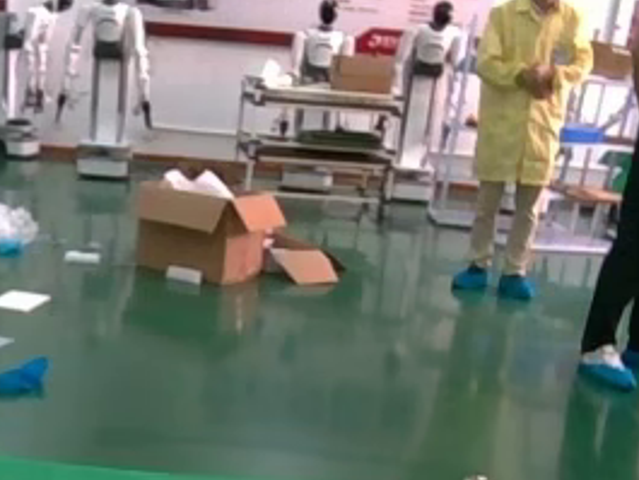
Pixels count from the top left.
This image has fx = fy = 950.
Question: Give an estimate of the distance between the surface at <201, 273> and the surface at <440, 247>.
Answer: 6.7 feet.

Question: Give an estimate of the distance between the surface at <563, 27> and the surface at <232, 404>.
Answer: 8.6 feet.

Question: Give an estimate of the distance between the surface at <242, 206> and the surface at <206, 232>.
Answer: 0.7 feet.

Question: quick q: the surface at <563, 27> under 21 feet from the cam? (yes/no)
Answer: Yes.

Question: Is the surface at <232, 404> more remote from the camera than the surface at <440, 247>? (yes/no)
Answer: No.

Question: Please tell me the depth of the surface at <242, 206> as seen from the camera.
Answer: 14.6 feet.

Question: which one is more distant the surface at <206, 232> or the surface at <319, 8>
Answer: The surface at <319, 8>.

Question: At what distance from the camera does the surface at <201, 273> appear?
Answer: 14.8 feet.

